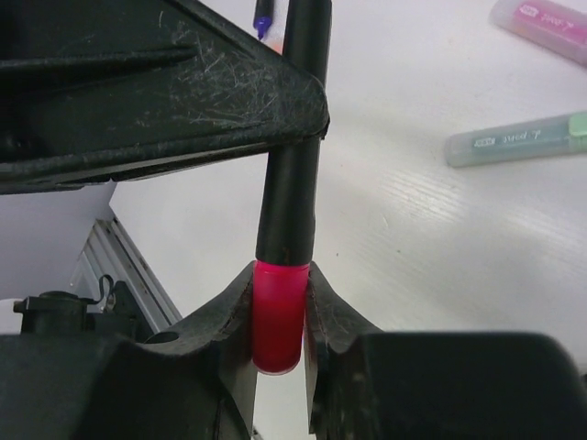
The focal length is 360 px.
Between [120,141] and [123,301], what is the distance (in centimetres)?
52.2

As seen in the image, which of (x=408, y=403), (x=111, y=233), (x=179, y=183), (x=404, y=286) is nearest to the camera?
(x=408, y=403)

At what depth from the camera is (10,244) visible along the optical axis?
62.4cm

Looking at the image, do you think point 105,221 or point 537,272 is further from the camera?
point 105,221

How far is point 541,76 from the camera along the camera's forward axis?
0.786 feet

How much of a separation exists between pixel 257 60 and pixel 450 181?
216 mm

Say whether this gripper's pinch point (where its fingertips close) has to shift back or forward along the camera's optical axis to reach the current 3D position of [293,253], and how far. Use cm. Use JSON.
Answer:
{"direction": "back", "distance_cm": 4.5}

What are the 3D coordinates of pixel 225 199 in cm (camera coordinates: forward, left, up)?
(44.1, 8.5, 2.8)

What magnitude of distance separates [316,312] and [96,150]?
6.6 centimetres

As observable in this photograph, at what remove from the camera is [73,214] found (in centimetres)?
67.0

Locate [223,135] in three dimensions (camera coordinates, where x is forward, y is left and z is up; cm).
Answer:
(9.0, 1.8, 2.2)

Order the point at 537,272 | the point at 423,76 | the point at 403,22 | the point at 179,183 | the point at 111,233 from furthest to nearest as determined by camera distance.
the point at 111,233 → the point at 179,183 → the point at 403,22 → the point at 423,76 → the point at 537,272

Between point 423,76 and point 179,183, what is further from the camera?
point 179,183

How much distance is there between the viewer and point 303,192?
103 millimetres

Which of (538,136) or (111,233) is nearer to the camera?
(538,136)

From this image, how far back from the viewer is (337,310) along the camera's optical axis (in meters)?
0.09

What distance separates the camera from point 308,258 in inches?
4.23

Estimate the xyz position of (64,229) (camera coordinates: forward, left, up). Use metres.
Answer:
(0.670, 0.431, -0.014)

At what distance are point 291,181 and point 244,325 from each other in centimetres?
4.2

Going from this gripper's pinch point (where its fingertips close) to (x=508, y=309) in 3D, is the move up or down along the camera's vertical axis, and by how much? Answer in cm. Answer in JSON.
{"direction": "down", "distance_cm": 3.5}

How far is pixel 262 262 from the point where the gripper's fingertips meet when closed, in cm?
4.5

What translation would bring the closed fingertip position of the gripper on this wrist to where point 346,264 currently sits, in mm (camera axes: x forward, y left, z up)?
(161, -49, -17)

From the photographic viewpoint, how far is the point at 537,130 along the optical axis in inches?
8.85

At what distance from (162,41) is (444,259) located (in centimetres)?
23.1

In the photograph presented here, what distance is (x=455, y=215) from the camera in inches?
10.18

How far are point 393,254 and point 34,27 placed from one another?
0.25 metres

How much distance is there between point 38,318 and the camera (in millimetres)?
391
